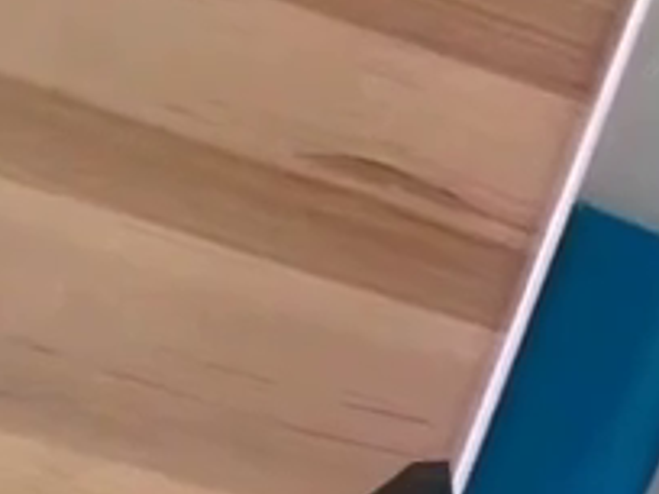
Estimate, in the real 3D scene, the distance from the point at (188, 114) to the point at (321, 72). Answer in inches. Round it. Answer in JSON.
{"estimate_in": 1}
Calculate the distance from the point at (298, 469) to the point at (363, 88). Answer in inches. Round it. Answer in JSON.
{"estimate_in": 3}
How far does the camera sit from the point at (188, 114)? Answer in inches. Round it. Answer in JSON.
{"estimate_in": 8}
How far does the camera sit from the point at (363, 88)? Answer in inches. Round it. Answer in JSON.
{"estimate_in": 8}
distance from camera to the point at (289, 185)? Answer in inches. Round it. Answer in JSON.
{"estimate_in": 8}
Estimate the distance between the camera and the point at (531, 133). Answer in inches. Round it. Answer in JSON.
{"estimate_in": 7}
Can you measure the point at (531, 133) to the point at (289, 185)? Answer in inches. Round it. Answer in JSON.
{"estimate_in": 2}
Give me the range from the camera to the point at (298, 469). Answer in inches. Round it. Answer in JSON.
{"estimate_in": 8}
